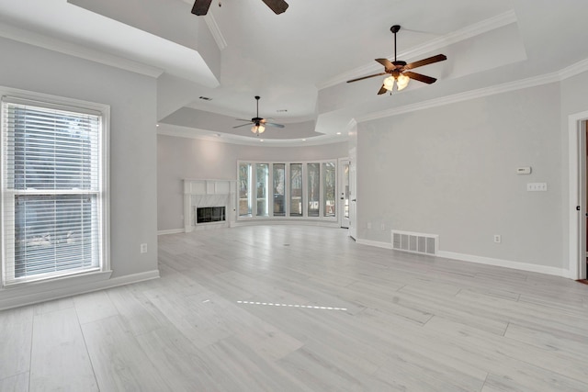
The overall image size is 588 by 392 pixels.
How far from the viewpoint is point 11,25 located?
260cm

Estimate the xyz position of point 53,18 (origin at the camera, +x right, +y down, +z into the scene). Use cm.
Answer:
(-227, -167, 253)

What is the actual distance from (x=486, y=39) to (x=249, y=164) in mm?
7297

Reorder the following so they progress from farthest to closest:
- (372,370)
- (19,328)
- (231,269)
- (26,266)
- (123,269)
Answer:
(231,269) → (123,269) → (26,266) → (19,328) → (372,370)

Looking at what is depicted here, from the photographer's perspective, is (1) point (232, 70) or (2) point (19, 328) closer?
(2) point (19, 328)

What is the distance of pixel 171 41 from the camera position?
2928 millimetres

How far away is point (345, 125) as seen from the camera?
676 centimetres

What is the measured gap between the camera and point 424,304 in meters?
2.79

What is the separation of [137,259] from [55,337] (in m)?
1.37

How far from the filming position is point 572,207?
142 inches

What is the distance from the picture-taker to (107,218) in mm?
3215

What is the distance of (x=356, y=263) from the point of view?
4363 millimetres

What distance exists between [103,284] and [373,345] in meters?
3.15

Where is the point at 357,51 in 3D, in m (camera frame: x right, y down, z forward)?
(1.00, -2.26, 4.20)

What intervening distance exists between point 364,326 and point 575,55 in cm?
408

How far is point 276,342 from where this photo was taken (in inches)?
82.4

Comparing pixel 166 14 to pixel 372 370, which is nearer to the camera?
pixel 372 370

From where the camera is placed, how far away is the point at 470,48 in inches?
143

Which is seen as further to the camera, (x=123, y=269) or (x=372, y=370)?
(x=123, y=269)

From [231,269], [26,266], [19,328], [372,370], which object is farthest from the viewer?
[231,269]

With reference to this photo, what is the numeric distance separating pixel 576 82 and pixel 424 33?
80.4 inches

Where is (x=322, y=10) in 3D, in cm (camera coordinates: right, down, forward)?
(34, -225, 325)

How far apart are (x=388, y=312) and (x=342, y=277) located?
1.10m
